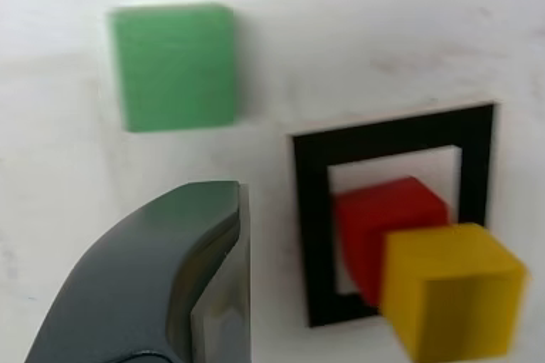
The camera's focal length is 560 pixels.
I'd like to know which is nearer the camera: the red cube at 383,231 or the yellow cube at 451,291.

The yellow cube

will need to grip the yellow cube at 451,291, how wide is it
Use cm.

5.4 cm

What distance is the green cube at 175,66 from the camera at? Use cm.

19.8 cm

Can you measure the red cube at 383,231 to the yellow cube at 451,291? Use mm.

43 mm

